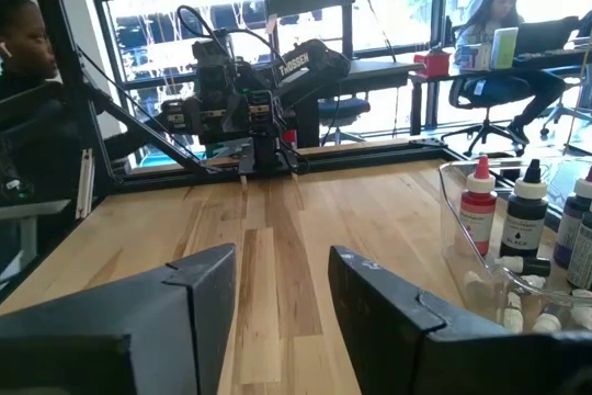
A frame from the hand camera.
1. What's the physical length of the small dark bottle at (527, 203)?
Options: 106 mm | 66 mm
106 mm
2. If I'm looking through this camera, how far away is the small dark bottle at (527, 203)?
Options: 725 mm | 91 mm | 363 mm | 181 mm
363 mm
